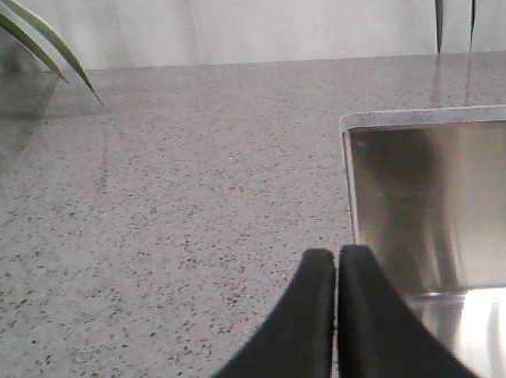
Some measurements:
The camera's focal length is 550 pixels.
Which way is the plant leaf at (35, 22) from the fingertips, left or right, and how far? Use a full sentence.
The side-to-side move that centers the gripper on the plant leaf at (35, 22) is 23.1 centimetres to the left.
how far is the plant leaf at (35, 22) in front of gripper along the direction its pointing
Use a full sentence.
Depth-wise, along the approach, the plant leaf at (35, 22) lies in front of the fingers by 35.3 centimetres.
